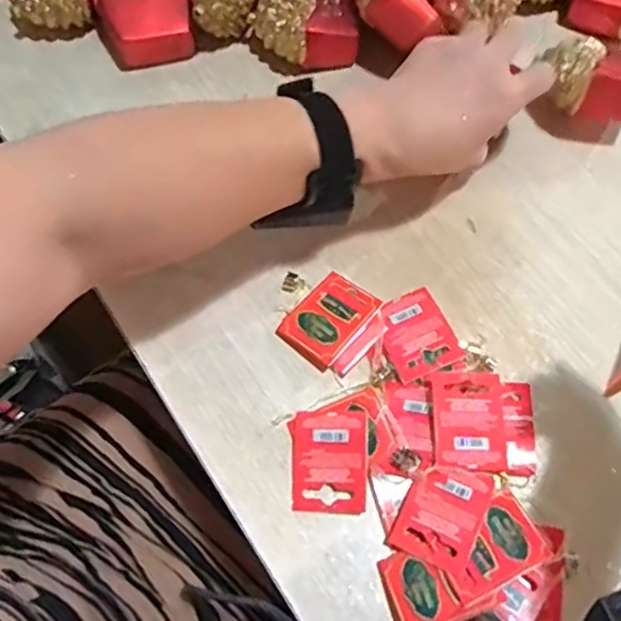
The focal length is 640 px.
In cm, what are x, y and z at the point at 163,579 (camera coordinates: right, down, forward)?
(-11.3, 20.7, 50.4)

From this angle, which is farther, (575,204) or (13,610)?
(575,204)

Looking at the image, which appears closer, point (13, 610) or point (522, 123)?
point (13, 610)

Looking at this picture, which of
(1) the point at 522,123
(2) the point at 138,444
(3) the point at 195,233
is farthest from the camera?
(2) the point at 138,444

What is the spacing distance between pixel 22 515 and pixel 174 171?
0.329 metres

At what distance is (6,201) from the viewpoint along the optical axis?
0.265 meters

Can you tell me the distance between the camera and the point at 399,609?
35.6cm

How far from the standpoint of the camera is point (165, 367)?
42.2 centimetres

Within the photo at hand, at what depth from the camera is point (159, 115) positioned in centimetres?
30.3

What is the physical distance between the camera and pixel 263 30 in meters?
0.499

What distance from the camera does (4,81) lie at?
20.78 inches

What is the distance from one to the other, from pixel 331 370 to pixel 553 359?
15.1 cm

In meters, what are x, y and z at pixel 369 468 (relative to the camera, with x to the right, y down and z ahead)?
(0.036, 0.096, 0.388)

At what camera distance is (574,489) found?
387mm

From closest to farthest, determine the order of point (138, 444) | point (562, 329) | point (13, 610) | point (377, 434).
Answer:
point (13, 610), point (377, 434), point (562, 329), point (138, 444)

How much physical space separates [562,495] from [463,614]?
94mm

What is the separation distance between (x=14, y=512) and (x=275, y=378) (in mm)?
240

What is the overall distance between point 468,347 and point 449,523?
0.376 feet

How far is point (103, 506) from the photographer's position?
0.528 meters

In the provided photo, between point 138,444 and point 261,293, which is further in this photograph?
point 138,444

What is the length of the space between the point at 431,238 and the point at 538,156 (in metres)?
0.114

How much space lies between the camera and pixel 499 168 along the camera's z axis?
482 millimetres

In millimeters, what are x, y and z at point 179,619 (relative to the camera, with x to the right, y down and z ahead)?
(-98, 233, 493)
